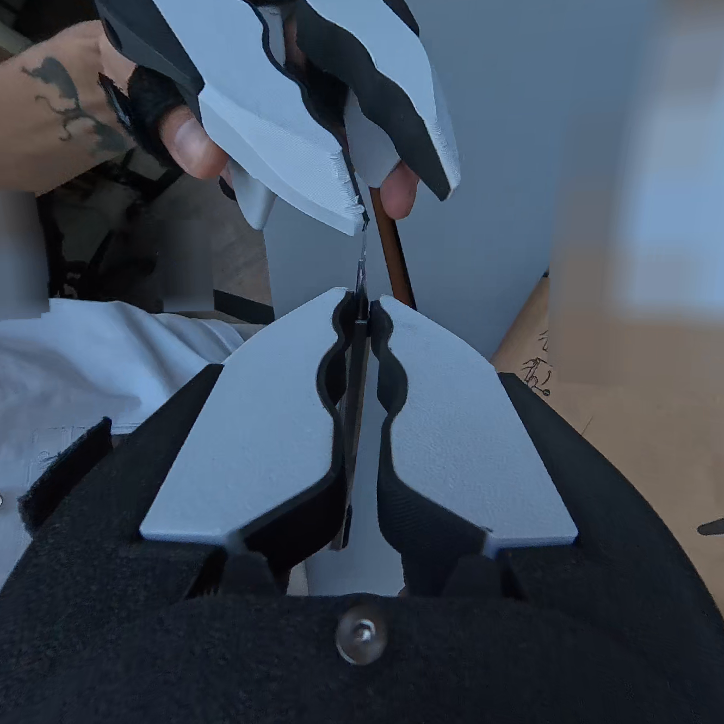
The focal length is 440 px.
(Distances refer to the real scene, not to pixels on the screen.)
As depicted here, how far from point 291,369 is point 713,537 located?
22.7 centimetres

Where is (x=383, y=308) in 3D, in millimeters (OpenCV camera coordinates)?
(6, -15, 116)

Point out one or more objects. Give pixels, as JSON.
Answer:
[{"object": "thin dark strip", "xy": [353, 407]}]

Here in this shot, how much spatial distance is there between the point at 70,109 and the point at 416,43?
210mm

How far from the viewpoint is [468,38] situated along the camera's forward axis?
1.258 ft

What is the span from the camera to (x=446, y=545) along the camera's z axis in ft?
0.226

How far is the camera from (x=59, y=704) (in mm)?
47

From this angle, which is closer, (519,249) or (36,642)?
(36,642)

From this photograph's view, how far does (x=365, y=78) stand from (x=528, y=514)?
13.3 cm

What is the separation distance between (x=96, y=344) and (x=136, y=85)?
0.876ft

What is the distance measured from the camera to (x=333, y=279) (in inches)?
17.83

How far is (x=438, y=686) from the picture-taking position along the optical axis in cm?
4.8

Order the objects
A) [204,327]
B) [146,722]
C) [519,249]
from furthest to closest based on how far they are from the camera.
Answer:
1. [204,327]
2. [519,249]
3. [146,722]

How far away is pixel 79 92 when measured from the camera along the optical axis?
0.228 metres

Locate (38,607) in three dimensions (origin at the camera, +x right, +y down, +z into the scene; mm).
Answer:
(-39, 29, 57)

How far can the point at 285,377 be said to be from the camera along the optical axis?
93mm

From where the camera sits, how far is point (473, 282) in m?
0.359
